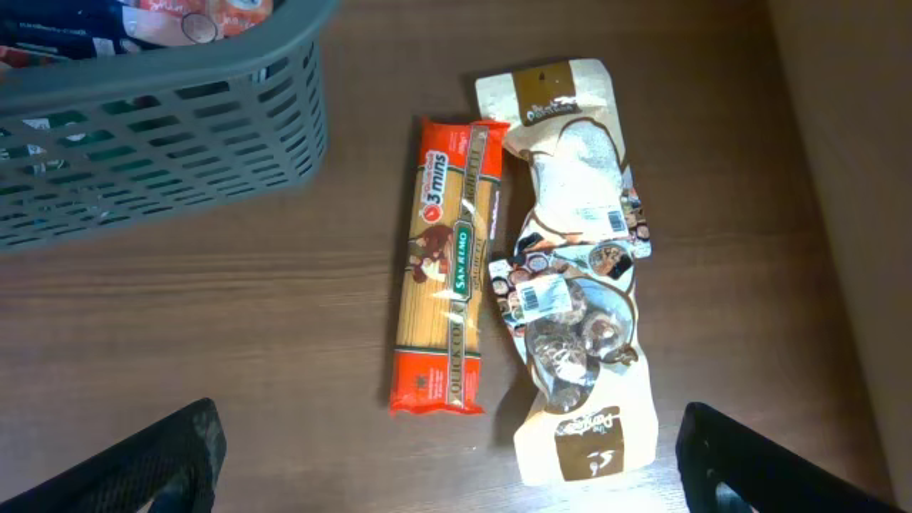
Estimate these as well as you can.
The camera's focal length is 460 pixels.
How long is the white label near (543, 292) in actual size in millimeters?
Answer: 50 millimetres.
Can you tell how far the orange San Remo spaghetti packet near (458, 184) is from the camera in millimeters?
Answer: 464 millimetres.
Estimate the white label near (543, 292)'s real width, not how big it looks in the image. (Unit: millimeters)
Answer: 36 millimetres.
